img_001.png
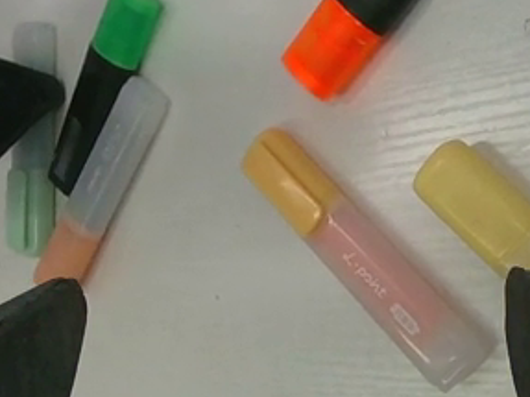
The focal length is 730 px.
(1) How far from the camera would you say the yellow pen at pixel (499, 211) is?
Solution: About 8.8 inches
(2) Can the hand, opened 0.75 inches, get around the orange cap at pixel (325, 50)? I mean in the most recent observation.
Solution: No
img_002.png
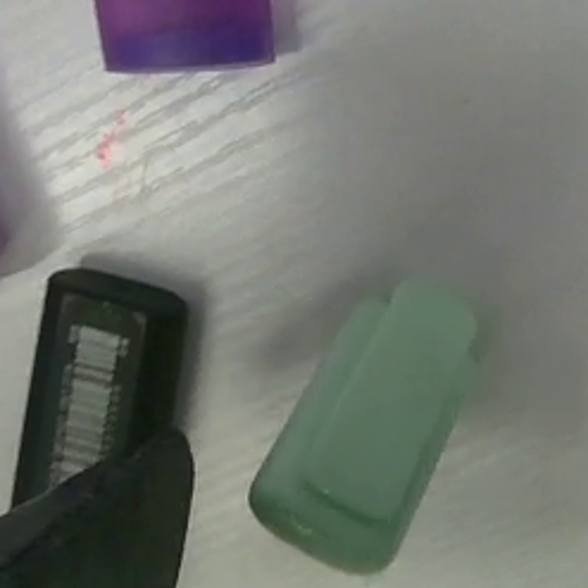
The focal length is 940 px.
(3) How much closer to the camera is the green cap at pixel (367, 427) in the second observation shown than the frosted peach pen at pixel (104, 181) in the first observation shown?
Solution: 7.1 inches
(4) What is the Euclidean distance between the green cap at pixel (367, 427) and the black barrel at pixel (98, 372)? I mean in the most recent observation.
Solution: About 1.8 inches
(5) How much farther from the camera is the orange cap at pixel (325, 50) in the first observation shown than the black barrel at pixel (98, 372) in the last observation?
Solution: 4.0 inches
